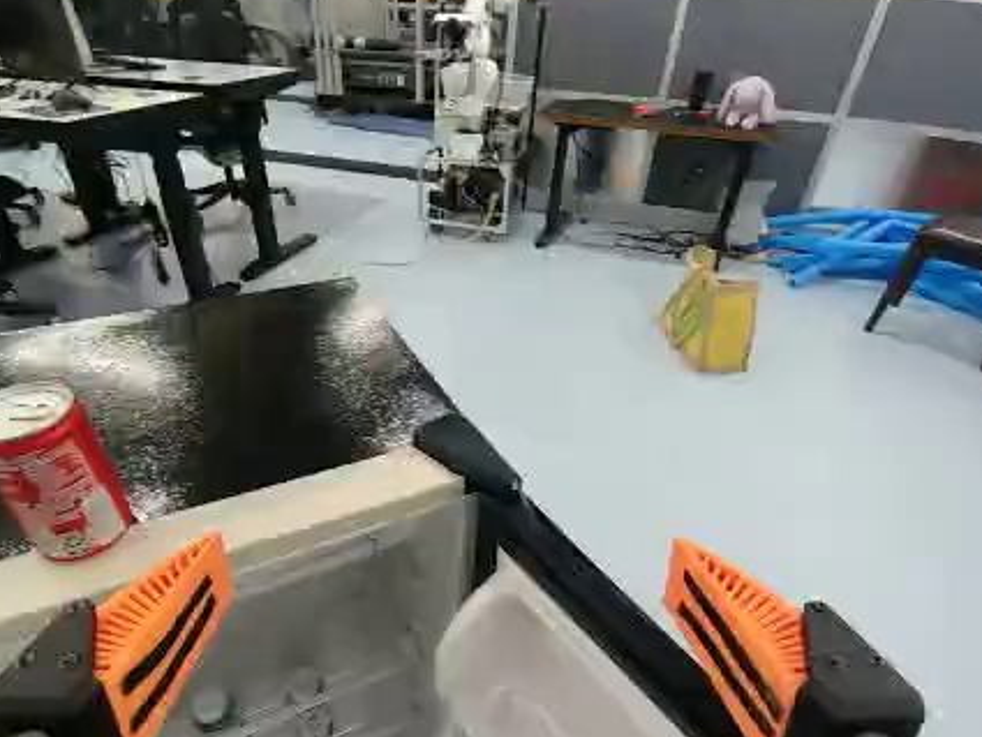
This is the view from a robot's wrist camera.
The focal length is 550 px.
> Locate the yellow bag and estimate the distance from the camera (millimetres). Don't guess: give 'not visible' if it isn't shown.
(715,324), 1971 mm
